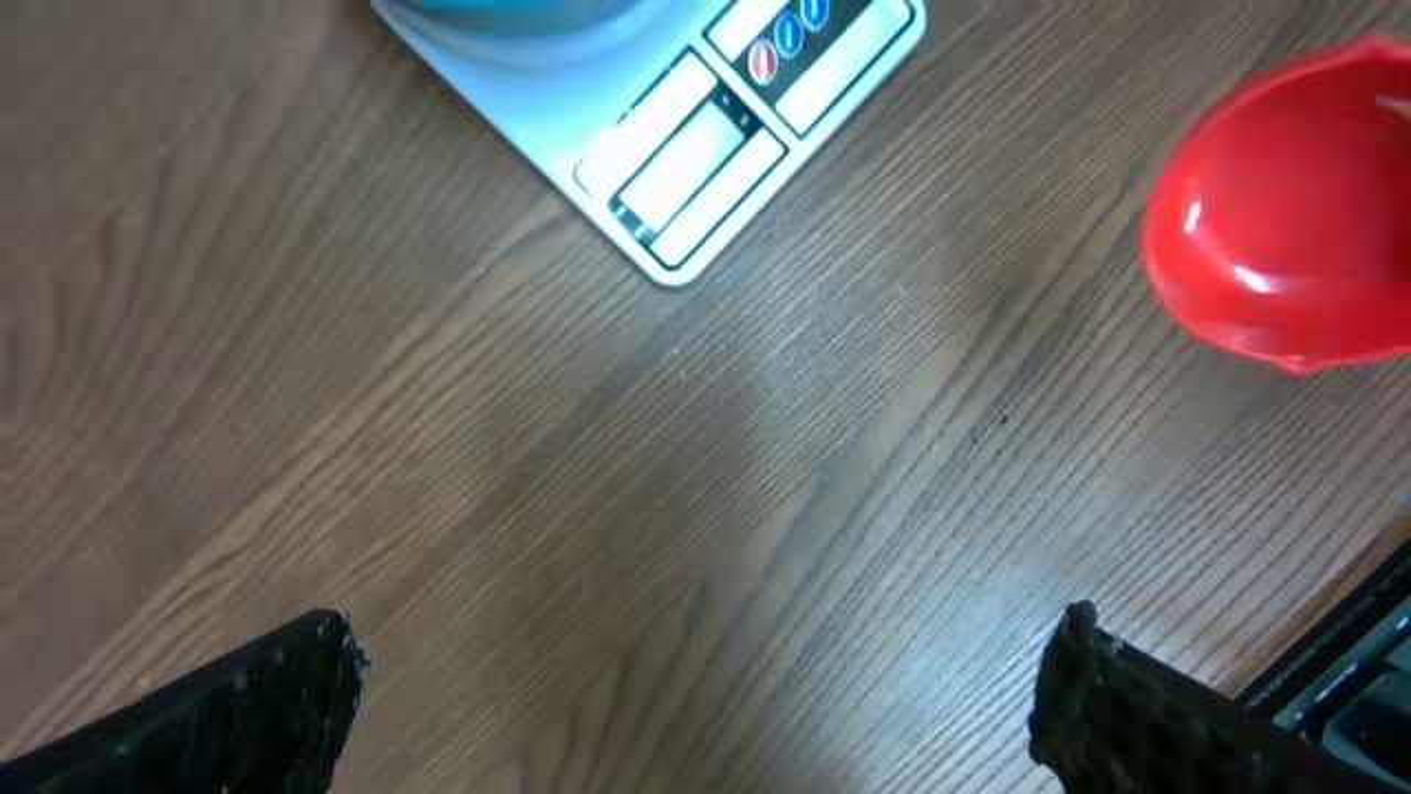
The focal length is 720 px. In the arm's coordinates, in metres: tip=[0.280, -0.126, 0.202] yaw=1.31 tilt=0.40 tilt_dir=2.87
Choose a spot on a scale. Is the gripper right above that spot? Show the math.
Scale: pixel (669, 100)
Where the gripper would land: (703, 452)
Offset right in the image ≈ -0.015 m
Offset up in the image ≈ 0.139 m
Image right, in the arm's axes = (cos(yaw), sin(yaw)) = (cos(1.31), sin(1.31)) = (0.258, 0.966)
Image up, in the arm's axes = (-sin(yaw), cos(yaw)) = (-0.966, 0.258)
Move = offset right · image right + offset up · image up = -0.015 · (0.258, 0.966) + 0.139 · (-0.966, 0.258) = (-0.138, 0.021) m
Goal = tip + move = (0.280, -0.126) + (-0.138, 0.021) = (0.142, -0.105) m
Distance to move = √((-0.138)² + 0.021²) = 0.140 m
Lined up (within 0.02 m)? 0.140 ≥ 0.02, so no
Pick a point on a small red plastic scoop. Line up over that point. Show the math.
Small red plastic scoop: pixel (1275, 234)
Where the gripper would land: (703, 452)
Offset right in the image ≈ 0.121 m
Offset up in the image ≈ 0.067 m
Image right, in the arm's axes = (cos(yaw), sin(yaw)) = (cos(1.31), sin(1.31)) = (0.258, 0.966)
Image up, in the arm's axes = (-sin(yaw), cos(yaw)) = (-0.966, 0.258)
Move = offset right · image right + offset up · image up = 0.121 · (0.258, 0.966) + 0.067 · (-0.966, 0.258) = (-0.034, 0.134) m
Goal = tip + move = (0.280, -0.126) + (-0.034, 0.134) = (0.246, 0.008) m
Distance to move = √((-0.034)² + 0.134²) = 0.138 m
Lined up already (within 0.02 m)? 0.138 ≥ 0.02, so no
